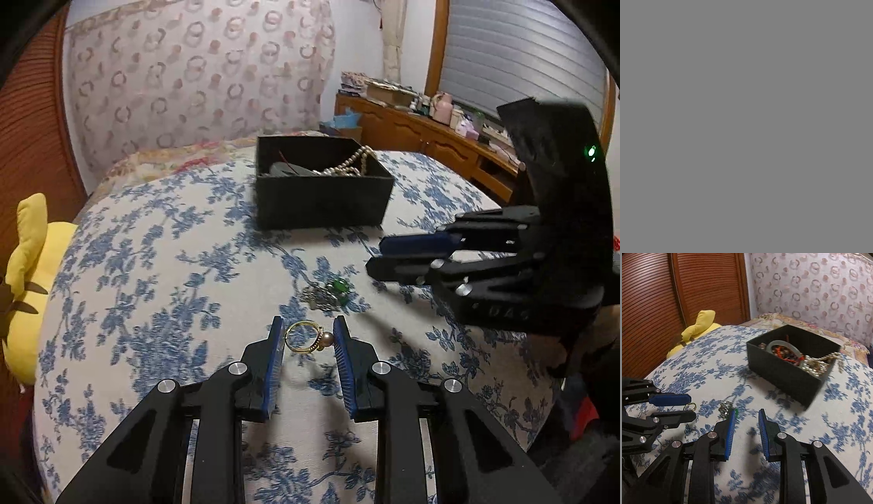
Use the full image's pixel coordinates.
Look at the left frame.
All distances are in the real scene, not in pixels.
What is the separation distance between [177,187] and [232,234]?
0.150 m

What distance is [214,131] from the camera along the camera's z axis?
170.3cm

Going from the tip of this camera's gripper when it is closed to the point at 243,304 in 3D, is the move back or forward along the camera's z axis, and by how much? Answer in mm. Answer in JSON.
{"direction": "forward", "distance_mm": 35}

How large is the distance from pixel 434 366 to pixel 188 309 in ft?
0.596

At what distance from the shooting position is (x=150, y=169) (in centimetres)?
92.4

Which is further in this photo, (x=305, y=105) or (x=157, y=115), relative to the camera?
(x=305, y=105)

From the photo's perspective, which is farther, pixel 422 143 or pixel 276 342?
pixel 422 143

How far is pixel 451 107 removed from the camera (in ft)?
3.923

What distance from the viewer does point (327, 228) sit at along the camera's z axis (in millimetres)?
235

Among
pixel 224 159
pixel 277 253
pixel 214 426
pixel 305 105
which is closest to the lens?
pixel 214 426

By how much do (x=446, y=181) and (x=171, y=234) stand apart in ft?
1.446

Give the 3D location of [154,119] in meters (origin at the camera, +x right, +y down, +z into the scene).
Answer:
(-1.251, -1.169, 1.356)

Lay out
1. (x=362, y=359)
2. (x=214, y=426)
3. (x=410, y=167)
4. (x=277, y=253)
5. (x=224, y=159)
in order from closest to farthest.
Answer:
(x=214, y=426)
(x=362, y=359)
(x=277, y=253)
(x=410, y=167)
(x=224, y=159)

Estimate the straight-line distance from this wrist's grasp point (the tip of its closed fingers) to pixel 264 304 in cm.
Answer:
4.9

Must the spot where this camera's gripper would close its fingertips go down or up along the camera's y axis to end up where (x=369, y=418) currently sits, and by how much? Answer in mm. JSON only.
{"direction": "down", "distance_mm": 17}

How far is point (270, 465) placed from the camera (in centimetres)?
9.3

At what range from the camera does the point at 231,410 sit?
0.061m

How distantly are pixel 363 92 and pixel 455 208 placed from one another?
1.945 m

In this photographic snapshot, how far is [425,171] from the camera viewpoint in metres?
0.385

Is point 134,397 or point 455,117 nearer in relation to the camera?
point 134,397

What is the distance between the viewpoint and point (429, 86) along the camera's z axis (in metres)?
1.383

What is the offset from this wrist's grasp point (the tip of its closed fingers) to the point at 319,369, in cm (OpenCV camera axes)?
(0.6, 3.0, 0.6)

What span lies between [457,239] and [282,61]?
2.184 meters

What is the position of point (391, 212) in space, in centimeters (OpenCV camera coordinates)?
(9.8, -6.1, 26.7)

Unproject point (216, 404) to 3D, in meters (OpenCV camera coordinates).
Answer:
(-0.029, 0.044, 0.061)

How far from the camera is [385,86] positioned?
1344mm

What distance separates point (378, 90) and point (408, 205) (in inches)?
70.45
